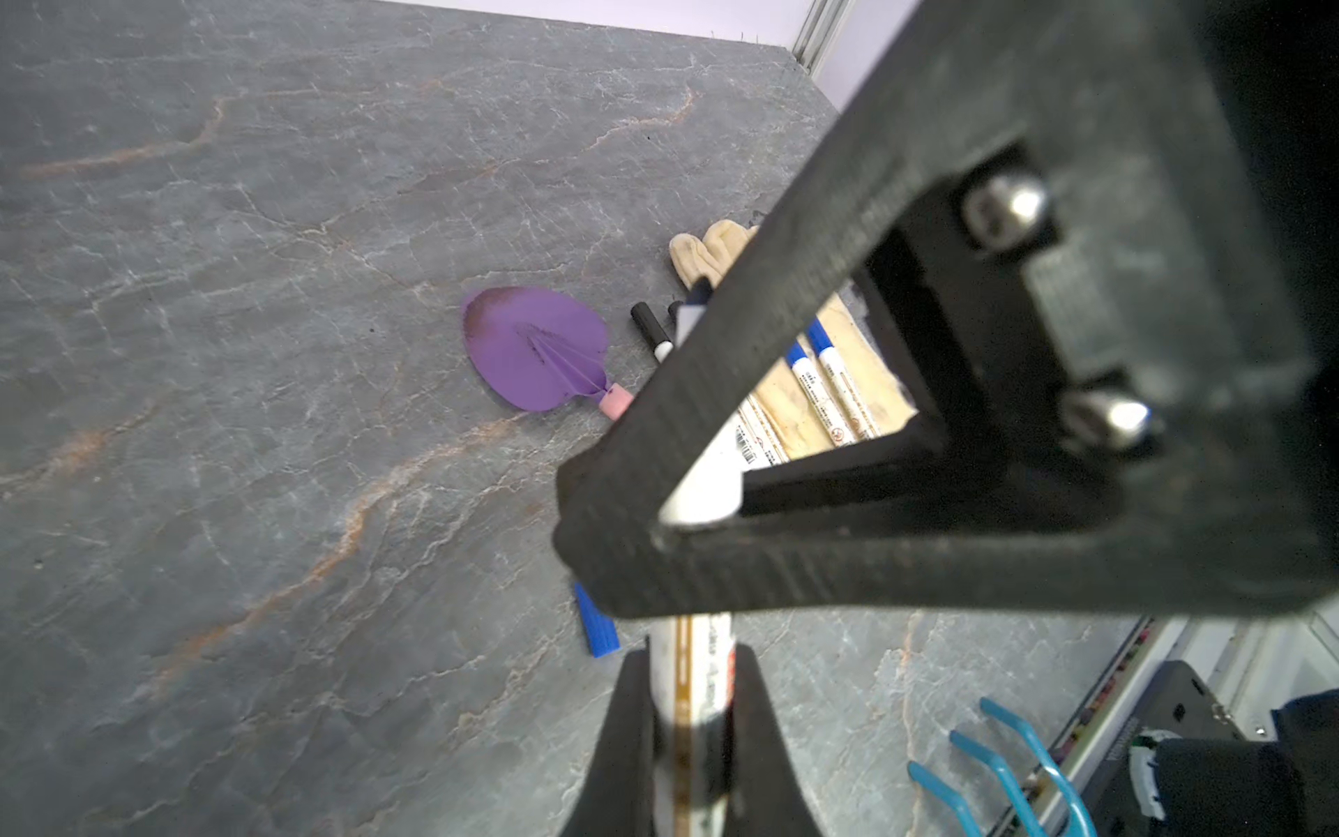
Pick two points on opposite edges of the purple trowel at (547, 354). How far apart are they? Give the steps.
Actual span ≈ 7.3 cm
Opposite edges: (542, 410), (554, 291)
Apparent span = √((554 - 542)² + (410 - 291)²) = 120 px
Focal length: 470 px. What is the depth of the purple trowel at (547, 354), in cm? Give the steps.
Depth = focal length × actual span / apparent span = 470 × 7.3 / 120 = 28.6 cm
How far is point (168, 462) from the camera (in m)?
0.211
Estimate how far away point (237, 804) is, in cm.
17.0
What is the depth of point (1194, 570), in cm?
4.3
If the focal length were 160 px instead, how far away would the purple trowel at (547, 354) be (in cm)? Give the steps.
Depth = focal length × actual span / apparent span = 160 × 7.3 / 120 = 9.7 cm
